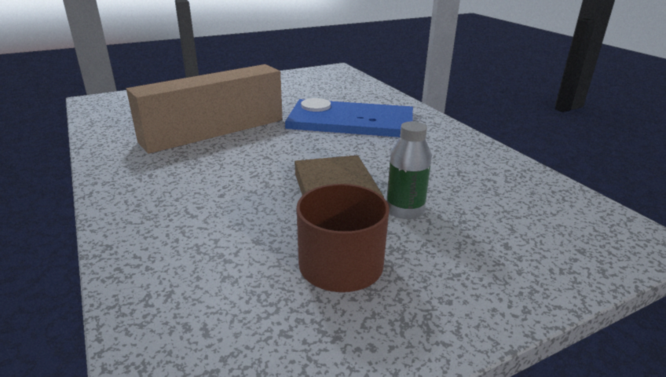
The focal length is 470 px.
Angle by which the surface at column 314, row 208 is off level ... 90°
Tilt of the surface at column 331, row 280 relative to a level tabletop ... 89°
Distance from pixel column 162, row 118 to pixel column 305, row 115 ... 0.244m
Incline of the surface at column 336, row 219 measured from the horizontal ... 89°
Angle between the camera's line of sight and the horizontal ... 30°
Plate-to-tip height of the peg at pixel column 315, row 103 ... 0.006m
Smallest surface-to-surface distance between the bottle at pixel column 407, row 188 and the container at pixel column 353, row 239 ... 0.069m
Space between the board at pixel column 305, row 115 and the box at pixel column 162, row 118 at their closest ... 0.014m
